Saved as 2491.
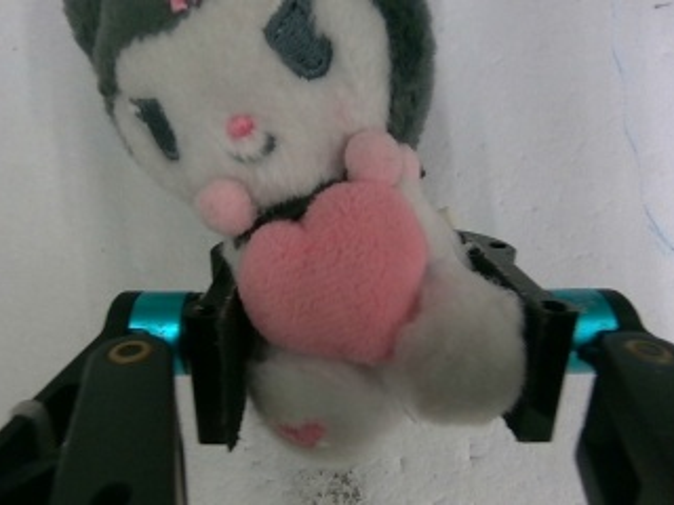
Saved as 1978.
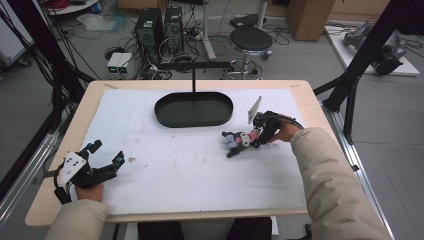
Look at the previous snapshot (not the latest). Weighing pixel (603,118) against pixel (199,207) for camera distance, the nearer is pixel (199,207).
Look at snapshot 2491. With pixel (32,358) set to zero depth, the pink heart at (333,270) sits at -4.8 cm.
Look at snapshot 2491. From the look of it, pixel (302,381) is 6.4 cm from the camera.
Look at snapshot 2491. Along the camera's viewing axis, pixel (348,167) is 7.0 cm out.
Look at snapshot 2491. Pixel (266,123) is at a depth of 6.8 cm.
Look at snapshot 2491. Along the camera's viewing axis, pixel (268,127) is 6.8 cm out.
